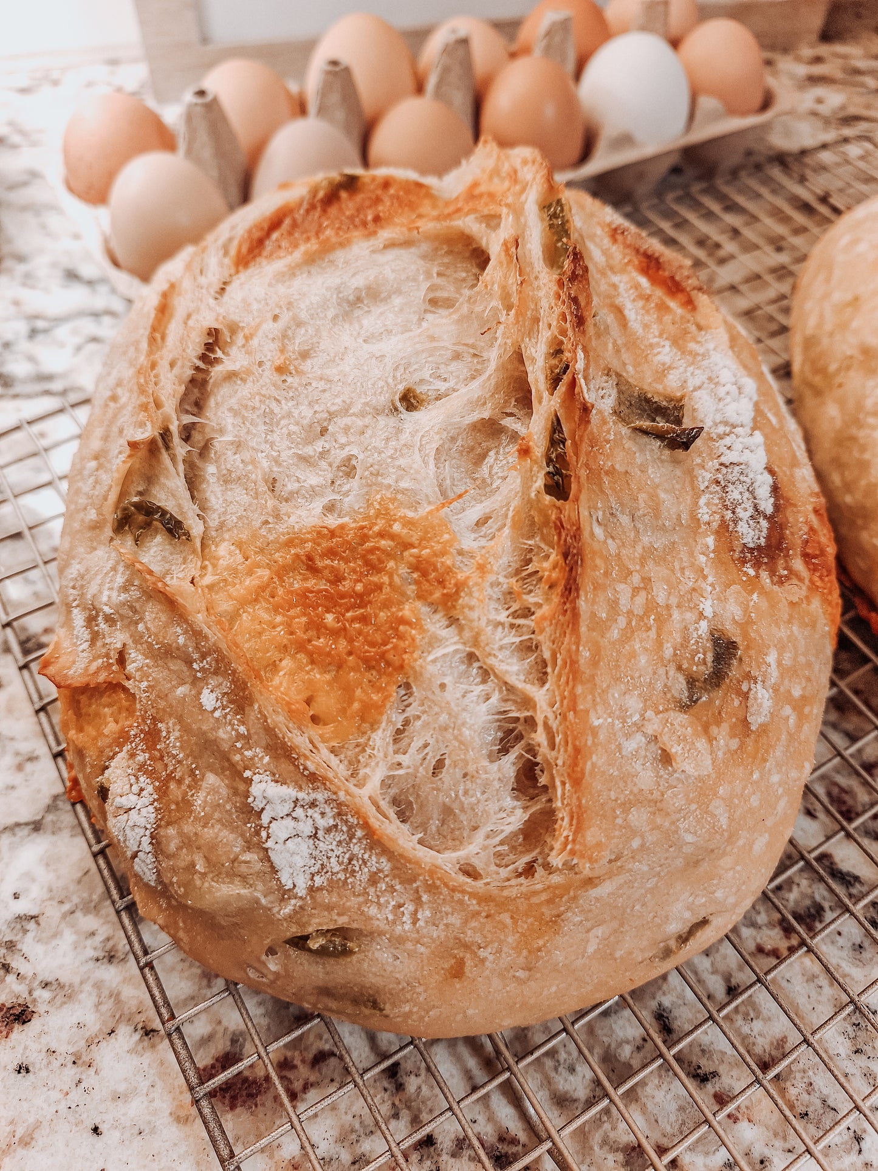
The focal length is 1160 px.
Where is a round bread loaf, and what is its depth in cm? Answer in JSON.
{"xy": [444, 601], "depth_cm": 28.1}
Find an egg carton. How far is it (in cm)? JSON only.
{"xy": [596, 175], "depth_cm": 45.6}
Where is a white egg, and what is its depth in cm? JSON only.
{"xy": [637, 89], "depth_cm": 44.7}
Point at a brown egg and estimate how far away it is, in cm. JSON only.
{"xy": [160, 209], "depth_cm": 40.3}
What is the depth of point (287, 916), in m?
0.279
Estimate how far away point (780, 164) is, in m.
0.492
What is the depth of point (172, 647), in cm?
29.0
